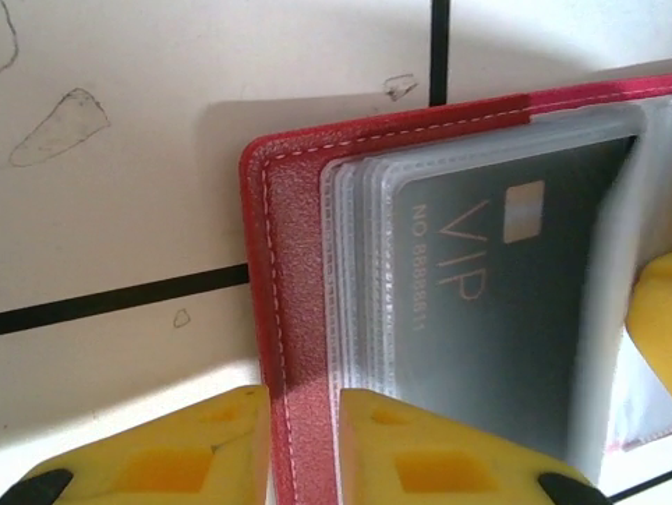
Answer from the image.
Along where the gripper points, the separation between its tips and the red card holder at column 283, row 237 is 1.4 centimetres.
